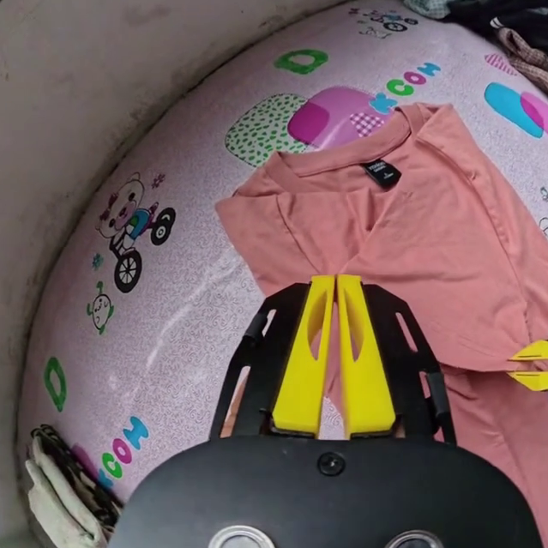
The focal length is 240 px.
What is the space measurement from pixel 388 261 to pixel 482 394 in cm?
15.3

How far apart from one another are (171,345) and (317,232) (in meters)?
0.18

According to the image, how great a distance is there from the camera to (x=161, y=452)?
212 millimetres

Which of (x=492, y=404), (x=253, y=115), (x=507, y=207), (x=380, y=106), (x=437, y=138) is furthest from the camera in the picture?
(x=253, y=115)

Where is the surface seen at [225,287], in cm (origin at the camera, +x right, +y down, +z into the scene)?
(-4.6, 1.3, 23.0)

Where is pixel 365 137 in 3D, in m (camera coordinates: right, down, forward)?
(0.093, -0.150, 0.223)

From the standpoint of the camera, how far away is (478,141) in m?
0.20

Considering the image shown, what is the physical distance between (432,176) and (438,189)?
1.5 cm

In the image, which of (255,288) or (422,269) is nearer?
(422,269)

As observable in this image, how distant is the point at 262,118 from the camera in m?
0.27

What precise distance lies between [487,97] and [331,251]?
0.36m

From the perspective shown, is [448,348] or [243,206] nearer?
[448,348]

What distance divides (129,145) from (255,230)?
30.0 cm

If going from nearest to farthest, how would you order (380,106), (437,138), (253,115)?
1. (437,138)
2. (380,106)
3. (253,115)

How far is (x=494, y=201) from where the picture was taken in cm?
16.5

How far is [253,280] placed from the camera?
0.23 meters

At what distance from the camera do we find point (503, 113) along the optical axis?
0.629 feet

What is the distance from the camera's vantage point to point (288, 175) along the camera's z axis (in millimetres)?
229

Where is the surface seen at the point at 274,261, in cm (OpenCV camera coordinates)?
(0.1, -1.1, 20.9)

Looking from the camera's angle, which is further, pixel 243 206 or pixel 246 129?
pixel 246 129

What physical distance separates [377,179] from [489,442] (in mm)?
282

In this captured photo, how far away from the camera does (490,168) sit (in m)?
0.17

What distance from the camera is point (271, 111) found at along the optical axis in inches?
10.72
